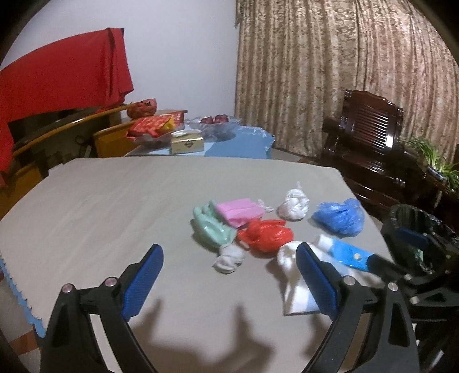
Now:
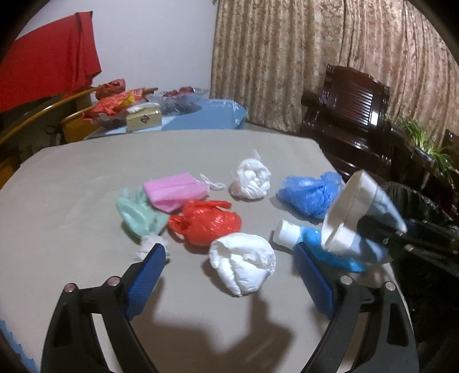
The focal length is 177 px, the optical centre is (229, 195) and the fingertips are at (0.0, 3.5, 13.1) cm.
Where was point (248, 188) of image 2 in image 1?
[293, 211]
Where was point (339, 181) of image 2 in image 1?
[358, 205]
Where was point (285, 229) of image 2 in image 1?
[322, 240]
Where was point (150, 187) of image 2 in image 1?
[224, 208]
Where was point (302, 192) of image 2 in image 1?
[332, 214]
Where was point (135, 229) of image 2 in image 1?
[216, 239]
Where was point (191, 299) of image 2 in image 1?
[261, 289]
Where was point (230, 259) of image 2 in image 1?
[292, 259]
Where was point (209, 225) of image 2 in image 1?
[275, 237]
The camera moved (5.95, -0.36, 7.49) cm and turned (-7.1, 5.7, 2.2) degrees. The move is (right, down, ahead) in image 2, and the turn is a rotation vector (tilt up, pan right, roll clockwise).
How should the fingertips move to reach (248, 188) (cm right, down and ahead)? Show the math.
Match in image 1: (293, 211)
Lens distortion: too large to triangulate
Depth ≈ 24.4 cm
Right of the camera = (x − centre x) × depth ÷ focal length = (248 − 229) × 24.4 ÷ 177 = 2.6 cm
Down from the camera = (y − centre y) × depth ÷ focal length = (188 − 195) × 24.4 ÷ 177 = -1.0 cm
From the fingertips = (right, down, depth) − fingertips = (2.6, -1.0, 24.4) − (0.0, 3.5, 13.1) = (2.6, -4.5, 11.3) cm
Between the fingers? no
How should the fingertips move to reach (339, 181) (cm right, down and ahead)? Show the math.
Match in image 1: (358, 205)
Lens distortion: too large to triangulate
Depth ≈ 24.9 cm
Right of the camera ≈ 18.1 cm
Down from the camera ≈ -2.4 cm
From the fingertips = (right, down, depth) − fingertips = (18.1, -2.4, 24.9) − (0.0, 3.5, 13.1) = (18.1, -5.9, 11.8) cm
Between the fingers? no
